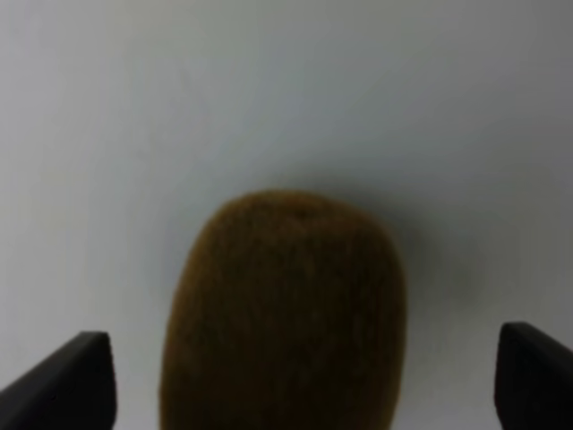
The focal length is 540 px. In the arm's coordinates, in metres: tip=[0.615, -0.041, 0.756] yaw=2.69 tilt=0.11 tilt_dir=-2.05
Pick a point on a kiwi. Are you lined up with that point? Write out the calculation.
Kiwi: pixel (285, 313)
Spot straight below the gripper: (305, 357)
Offset right in the image ≈ -0.005 m
Offset up in the image ≈ 0.010 m
Image right, in the arm's axes = (cos(yaw), sin(yaw)) = (cos(2.69), sin(2.69)) = (-0.900, 0.436)
Image up, in the arm's axes = (-sin(yaw), cos(yaw)) = (-0.436, -0.900)
Move = offset right × image right + offset up × image up = -0.005 × (-0.900, 0.436) + 0.010 × (-0.436, -0.900) = (0.000, -0.011) m
Target = tip + move = (0.615, -0.041) + (0.000, -0.011) = (0.615, -0.052) m
Length of the move = √(0.000² + (-0.011)²) = 0.011 m
Lined up (within 0.02 m)? 0.011 < 0.02, so yes
